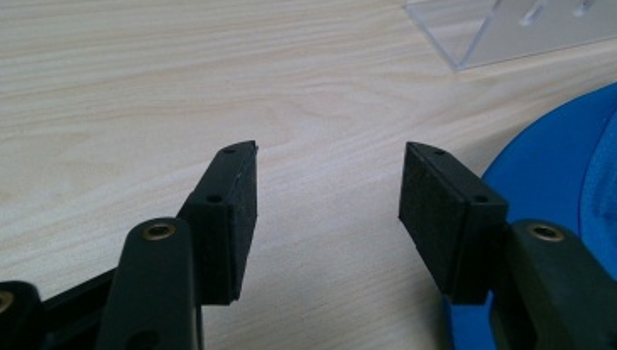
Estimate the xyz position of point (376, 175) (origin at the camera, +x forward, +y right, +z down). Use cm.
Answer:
(16.4, 3.0, 0.0)

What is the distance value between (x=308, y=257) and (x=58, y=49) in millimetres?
162

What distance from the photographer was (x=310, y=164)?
162mm

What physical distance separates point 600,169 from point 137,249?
163 millimetres

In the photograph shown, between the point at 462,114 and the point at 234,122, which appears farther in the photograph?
the point at 462,114

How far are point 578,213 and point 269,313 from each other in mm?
121

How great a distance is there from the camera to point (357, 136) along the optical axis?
0.571 ft

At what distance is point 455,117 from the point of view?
18.9 centimetres

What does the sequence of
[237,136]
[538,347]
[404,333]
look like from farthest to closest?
[237,136], [404,333], [538,347]

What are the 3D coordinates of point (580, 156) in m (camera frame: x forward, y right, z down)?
(0.139, 0.103, -0.007)

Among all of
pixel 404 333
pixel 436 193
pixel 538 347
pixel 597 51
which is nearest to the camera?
pixel 538 347

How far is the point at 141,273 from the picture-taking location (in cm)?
6.0

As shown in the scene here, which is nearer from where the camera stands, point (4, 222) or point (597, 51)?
point (4, 222)

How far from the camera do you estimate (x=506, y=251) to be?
2.90 inches

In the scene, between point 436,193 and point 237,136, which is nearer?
point 436,193

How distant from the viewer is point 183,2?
21.1 centimetres

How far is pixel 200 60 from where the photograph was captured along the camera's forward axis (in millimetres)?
188

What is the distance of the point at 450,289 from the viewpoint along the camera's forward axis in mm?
85

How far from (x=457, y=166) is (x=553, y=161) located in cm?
6.7

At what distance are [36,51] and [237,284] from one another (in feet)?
0.573

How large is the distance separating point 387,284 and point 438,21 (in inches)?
6.80

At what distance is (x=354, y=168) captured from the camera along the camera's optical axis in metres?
0.164

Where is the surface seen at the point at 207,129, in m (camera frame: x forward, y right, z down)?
(0.165, -0.046, -0.021)
